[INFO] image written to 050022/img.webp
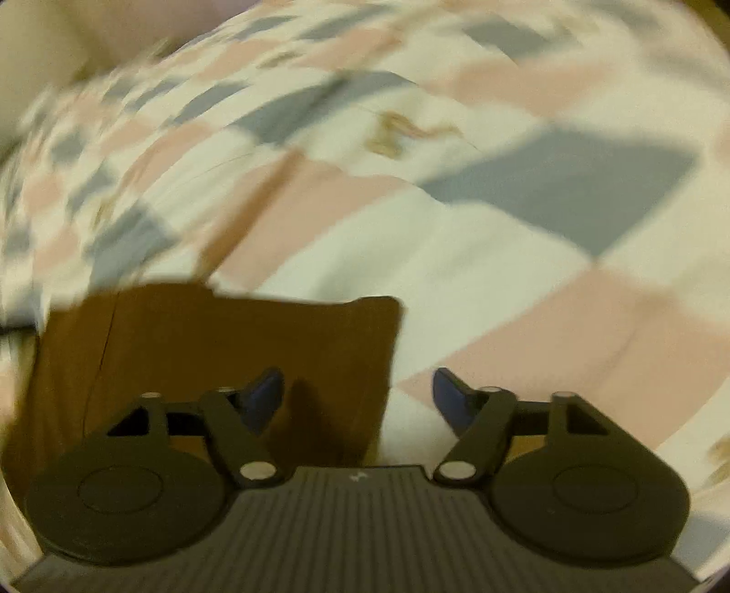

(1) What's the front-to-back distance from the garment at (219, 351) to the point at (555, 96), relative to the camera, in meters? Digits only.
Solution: 0.052
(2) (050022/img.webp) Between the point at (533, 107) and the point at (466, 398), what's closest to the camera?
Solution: point at (466, 398)
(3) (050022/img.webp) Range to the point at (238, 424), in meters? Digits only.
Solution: 0.074
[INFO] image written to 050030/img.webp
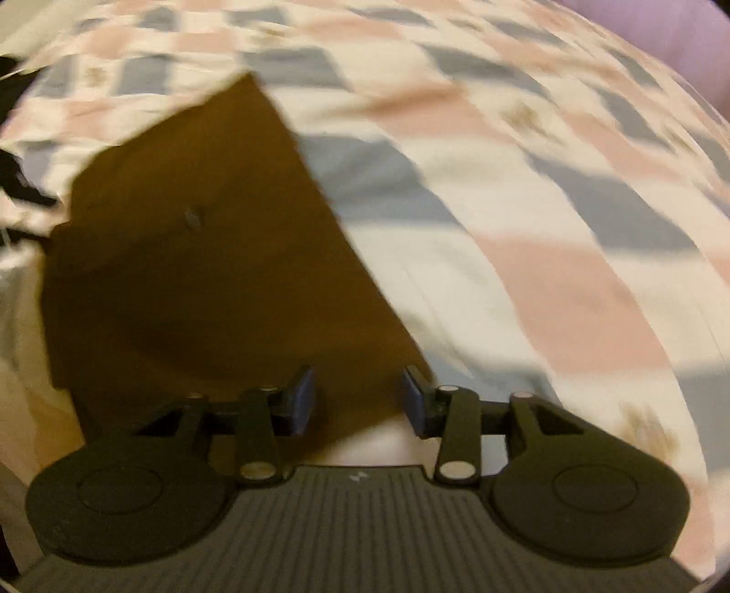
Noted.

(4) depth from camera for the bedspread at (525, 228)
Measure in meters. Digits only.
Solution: 0.290
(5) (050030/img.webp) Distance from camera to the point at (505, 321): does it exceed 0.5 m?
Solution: no
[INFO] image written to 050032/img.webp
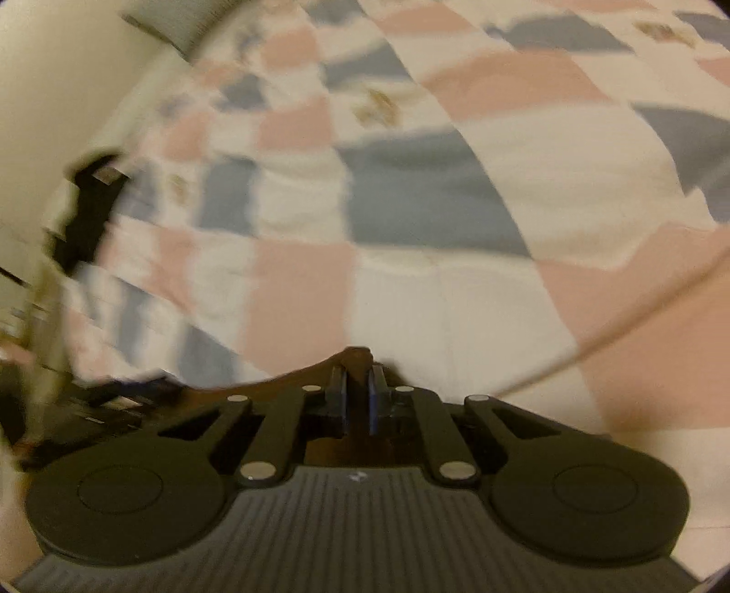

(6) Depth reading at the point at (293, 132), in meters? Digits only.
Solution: 0.390
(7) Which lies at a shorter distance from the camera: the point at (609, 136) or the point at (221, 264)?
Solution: point at (609, 136)
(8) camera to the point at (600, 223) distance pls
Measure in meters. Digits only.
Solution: 0.156
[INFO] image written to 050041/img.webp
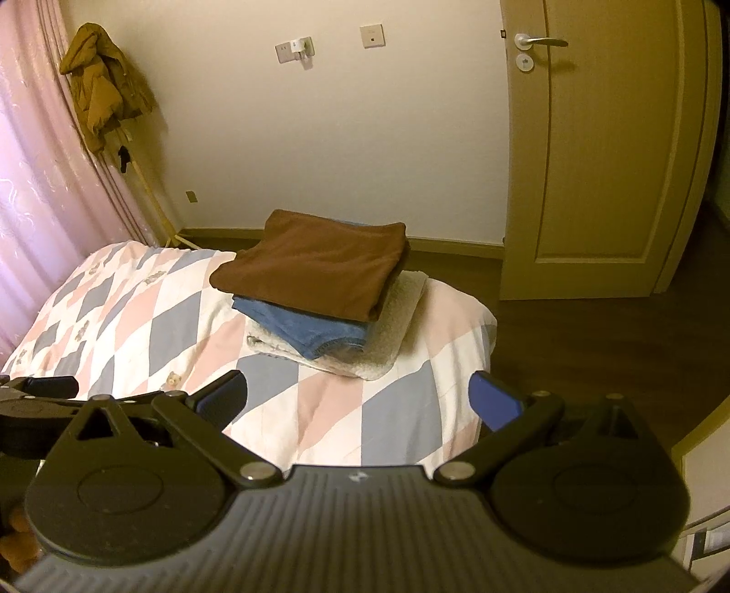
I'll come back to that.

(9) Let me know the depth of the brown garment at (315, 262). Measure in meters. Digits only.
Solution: 0.558
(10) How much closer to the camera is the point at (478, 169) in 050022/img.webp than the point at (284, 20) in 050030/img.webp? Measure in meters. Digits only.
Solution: 0.241
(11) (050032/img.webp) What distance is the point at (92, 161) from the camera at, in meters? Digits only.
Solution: 0.706
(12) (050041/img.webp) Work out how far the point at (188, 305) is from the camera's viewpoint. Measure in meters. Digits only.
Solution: 0.800
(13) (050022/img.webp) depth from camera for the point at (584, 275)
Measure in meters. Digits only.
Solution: 0.177
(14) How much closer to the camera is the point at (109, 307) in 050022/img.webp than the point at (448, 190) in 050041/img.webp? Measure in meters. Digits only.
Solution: 1.215
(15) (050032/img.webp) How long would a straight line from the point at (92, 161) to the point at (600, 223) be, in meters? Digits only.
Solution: 1.132
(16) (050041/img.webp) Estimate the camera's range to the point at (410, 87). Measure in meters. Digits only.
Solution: 1.168
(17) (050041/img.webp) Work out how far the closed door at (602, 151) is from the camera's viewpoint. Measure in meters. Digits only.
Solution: 0.865
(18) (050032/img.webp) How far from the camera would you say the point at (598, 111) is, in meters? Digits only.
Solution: 0.166
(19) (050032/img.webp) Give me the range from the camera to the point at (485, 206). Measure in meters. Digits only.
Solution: 0.201
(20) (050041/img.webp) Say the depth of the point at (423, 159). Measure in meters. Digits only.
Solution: 1.398
